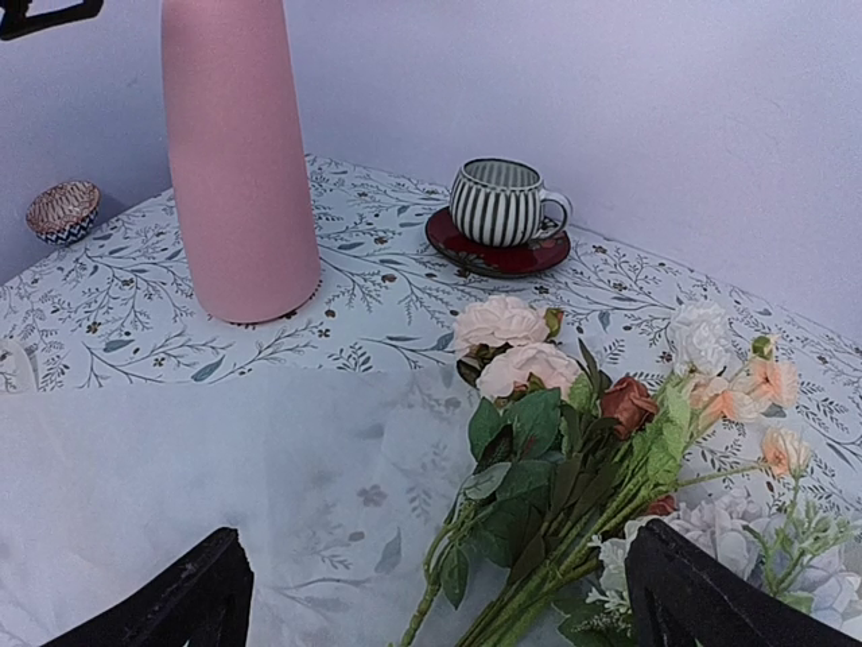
<question>In a horizontally flipped copy of this photo, which side of the pink vase would the grey striped mug be on: right or left?
Options: left | right</question>
<answer>left</answer>
<question>One person says the pink vase is left of the grey striped mug in the camera view; another says right. Which word did the correct person use: left or right?
Options: left | right</question>
<answer>left</answer>
